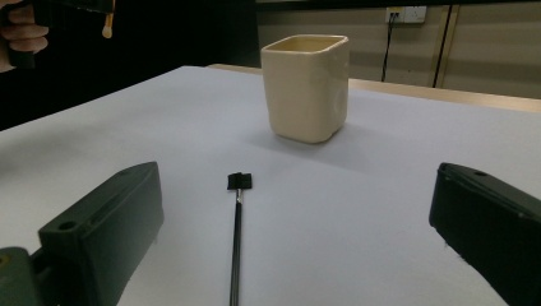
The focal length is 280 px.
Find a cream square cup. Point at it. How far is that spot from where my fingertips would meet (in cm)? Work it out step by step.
Where the fingertips would meet: pixel (291, 168), depth ≈ 11.2 cm
Cream square cup: pixel (306, 86), depth ≈ 29.1 cm
Ahead = object depth - fingertip depth = 29.1 - 11.2 = 17.9 cm
Right of the fingertips ≈ 3.0 cm
Down from the fingertips ≈ -7.6 cm
Straight-line distance = √(ahead² + right² + down²) = √(17.9² + 3.0² + (-7.6)²) = 19.7 cm
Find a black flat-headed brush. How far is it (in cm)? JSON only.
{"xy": [239, 235], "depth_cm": 22.8}
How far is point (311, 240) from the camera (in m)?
0.219
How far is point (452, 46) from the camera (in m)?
1.270
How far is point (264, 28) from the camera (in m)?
1.741
